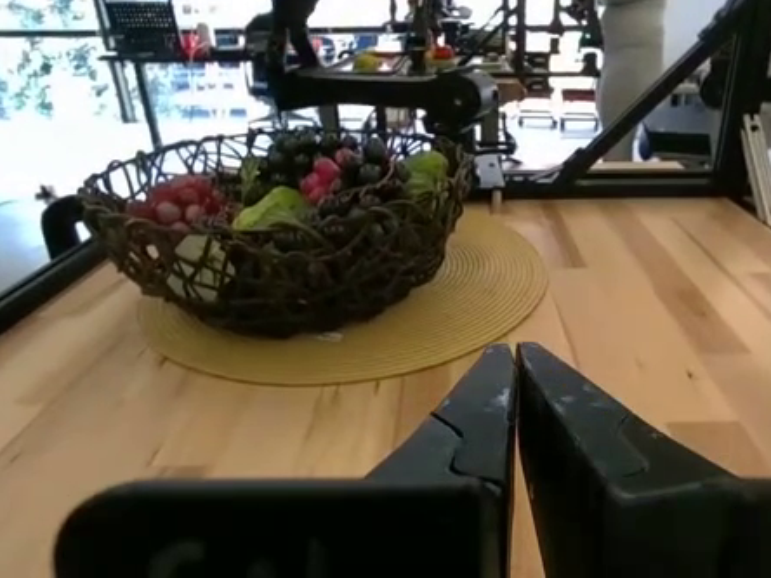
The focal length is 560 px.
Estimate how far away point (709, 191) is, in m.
0.748
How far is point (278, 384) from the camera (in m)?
0.381
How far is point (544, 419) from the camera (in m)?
0.081
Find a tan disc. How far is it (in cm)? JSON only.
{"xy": [461, 315], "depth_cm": 46.4}
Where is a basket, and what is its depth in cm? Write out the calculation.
Pixel: (306, 275)
Edge pixels: (92, 234), (448, 234)
Size in pixels = 448 - 92 = 356 px
Physical size ≈ 25.2 cm
Distance = focal length · physical size / size in pixels = 560 · 25.2 / 356 = 39.6 cm
